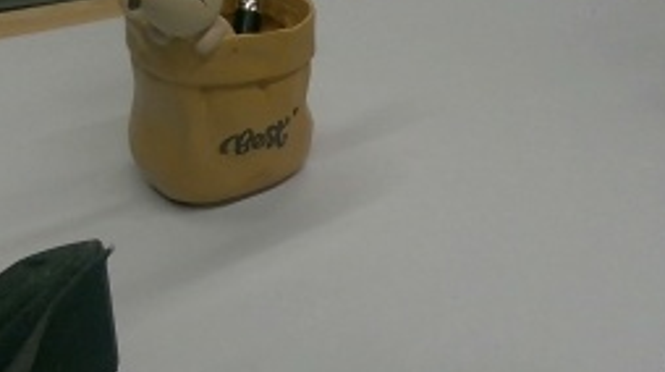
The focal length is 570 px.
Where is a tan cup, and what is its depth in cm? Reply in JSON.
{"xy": [221, 116], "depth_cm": 22.6}
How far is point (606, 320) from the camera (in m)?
0.222
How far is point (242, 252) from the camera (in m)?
0.235
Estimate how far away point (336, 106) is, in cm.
33.2
